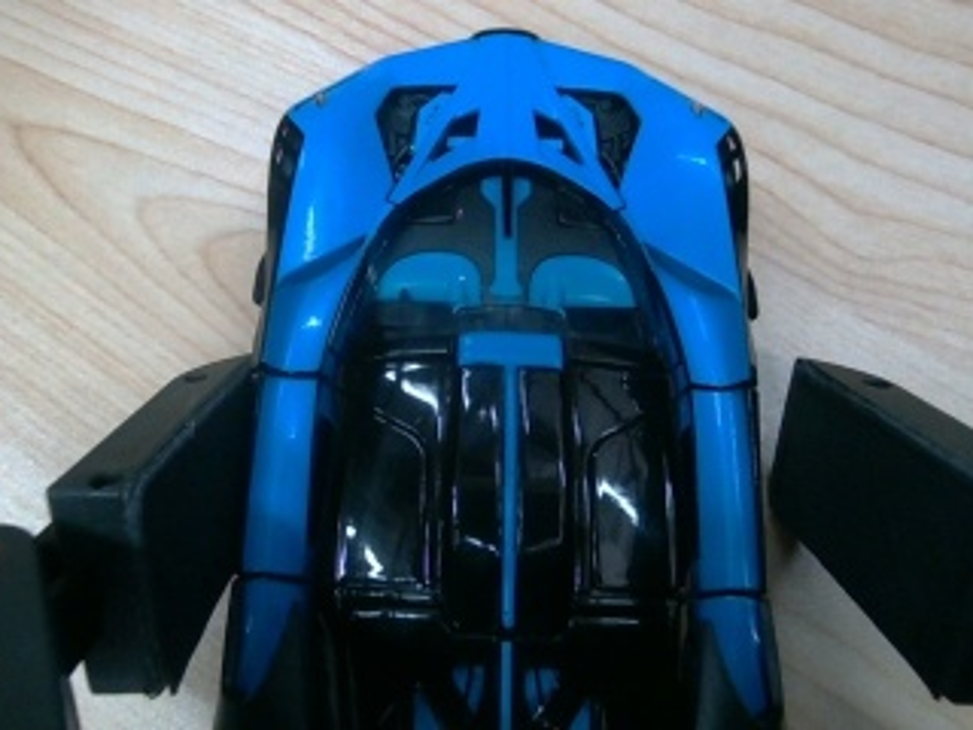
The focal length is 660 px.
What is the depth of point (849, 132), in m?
0.121
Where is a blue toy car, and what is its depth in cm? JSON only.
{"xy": [503, 579], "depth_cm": 6.7}
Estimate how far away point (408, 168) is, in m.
0.082
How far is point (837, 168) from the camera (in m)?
0.119
